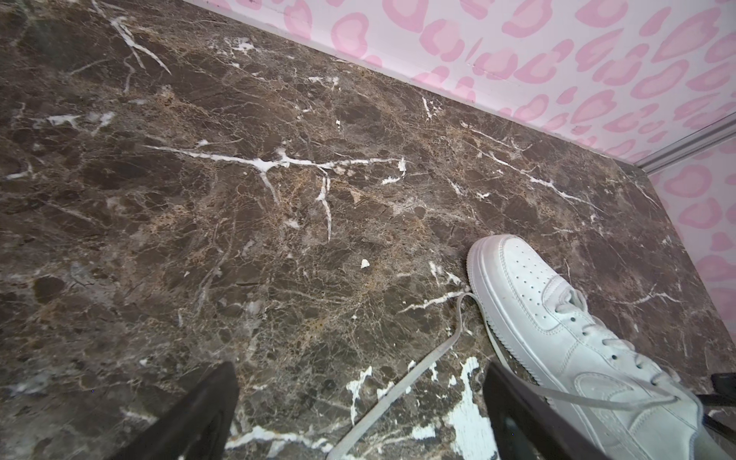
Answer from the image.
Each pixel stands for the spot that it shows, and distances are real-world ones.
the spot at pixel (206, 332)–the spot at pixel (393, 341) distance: 6.4 in
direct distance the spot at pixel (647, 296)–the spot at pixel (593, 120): 13.2 in
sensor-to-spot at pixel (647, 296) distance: 17.0 in
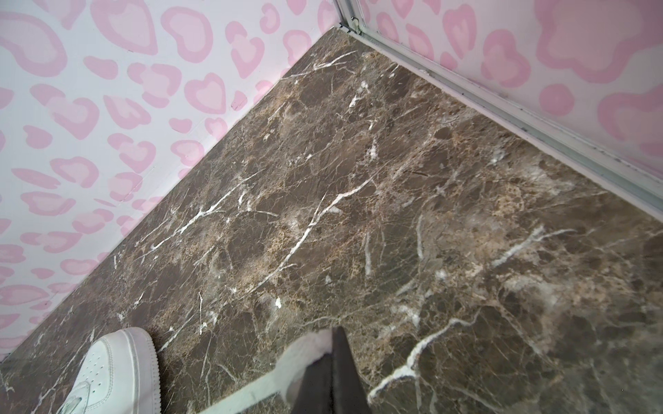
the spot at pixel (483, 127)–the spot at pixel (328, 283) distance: 8.6 in
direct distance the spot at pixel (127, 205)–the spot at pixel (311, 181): 18.1 in
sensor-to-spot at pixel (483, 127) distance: 9.2 in
